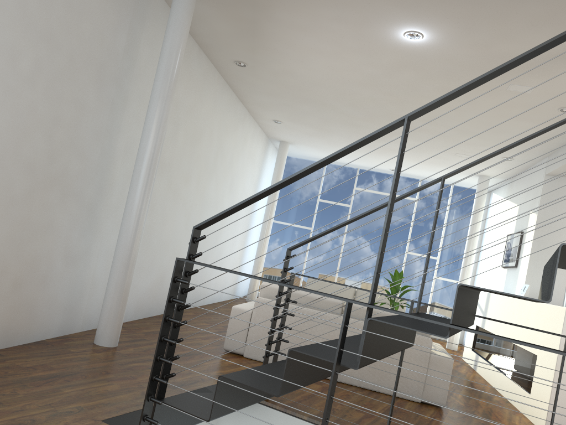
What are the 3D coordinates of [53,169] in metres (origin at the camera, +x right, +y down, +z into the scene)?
(-1.27, -0.31, 2.72)

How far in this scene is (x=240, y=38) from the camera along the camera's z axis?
12.8 ft

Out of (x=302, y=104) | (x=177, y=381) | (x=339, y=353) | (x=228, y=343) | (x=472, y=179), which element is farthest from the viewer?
(x=472, y=179)

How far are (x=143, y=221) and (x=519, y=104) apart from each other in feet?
10.3

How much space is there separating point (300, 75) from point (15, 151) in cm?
269

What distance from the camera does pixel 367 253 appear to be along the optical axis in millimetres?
7918

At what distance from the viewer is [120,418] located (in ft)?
6.67

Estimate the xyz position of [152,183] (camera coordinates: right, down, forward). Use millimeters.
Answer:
(-846, -271, 3173)

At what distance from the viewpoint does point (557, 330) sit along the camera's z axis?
3.36 meters

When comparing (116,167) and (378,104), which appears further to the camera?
(378,104)

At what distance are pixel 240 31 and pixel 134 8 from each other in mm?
882

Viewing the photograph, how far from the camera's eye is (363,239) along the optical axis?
7946 millimetres

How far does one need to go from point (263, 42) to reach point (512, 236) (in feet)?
12.8

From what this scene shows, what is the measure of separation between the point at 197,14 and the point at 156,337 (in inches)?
95.0

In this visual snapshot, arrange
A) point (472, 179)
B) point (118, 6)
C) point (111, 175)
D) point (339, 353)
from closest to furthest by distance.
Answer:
point (339, 353)
point (118, 6)
point (111, 175)
point (472, 179)

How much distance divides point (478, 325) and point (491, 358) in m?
0.72

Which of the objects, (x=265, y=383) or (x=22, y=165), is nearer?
(x=265, y=383)

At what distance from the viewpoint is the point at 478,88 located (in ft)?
12.8

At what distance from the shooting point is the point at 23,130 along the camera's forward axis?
2442 mm

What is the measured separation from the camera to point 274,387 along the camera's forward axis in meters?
1.76

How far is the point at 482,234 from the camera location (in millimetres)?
7595

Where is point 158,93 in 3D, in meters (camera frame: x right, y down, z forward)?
(-0.80, -0.85, 3.16)

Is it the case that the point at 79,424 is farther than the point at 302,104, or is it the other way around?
the point at 302,104
